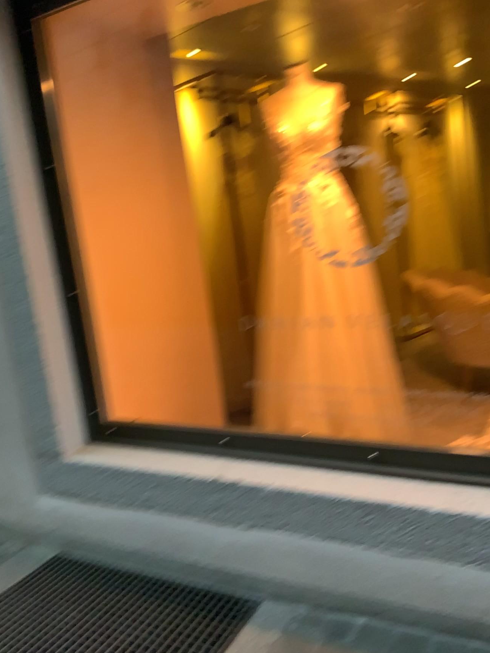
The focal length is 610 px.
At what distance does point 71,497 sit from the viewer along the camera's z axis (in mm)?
2382

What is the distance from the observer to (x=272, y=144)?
8.65 ft

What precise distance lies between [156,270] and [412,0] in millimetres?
1920

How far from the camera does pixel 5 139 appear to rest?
7.07 feet

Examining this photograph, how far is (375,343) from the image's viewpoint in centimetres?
267

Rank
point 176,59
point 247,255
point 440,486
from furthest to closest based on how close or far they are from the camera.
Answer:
point 247,255 > point 176,59 > point 440,486

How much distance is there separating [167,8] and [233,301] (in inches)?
70.7

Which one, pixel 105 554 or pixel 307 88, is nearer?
pixel 105 554

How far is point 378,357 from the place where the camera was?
8.73 ft

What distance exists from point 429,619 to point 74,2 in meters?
2.23

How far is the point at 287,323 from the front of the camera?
270cm

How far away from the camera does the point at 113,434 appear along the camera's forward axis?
2.39 m

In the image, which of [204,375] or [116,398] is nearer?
[116,398]

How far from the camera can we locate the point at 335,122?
104 inches

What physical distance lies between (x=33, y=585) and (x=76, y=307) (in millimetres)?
1028

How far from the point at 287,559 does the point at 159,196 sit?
1675 millimetres

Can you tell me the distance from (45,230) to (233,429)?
1.01m

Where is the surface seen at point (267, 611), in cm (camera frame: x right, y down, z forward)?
(7, 87, 189)

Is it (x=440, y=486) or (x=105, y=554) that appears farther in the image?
(x=105, y=554)

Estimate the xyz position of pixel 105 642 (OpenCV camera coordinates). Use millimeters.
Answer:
(-421, 951, 1857)

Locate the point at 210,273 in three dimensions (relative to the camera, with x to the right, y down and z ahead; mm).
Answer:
(-206, -321, 3623)

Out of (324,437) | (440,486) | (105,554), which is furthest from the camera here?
(105,554)

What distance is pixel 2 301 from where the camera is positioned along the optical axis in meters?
2.33
